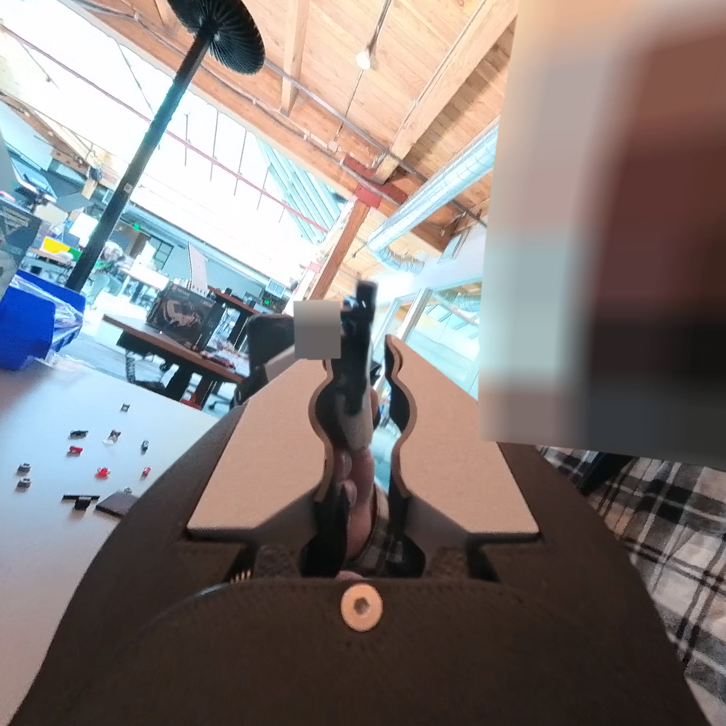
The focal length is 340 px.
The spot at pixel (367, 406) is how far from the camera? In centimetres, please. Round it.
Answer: The camera is 17 cm from the spot at pixel (367, 406).
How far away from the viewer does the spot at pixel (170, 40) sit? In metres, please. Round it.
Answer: Estimated at 3.58 m.
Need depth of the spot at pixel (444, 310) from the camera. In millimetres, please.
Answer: Maybe 4409 mm.
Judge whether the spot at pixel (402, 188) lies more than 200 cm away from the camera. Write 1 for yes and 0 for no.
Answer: 1
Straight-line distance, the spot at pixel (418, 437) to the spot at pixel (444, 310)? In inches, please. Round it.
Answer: It's about 177 in.
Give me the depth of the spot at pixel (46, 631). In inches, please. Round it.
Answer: It's roughly 7 in from the lens.
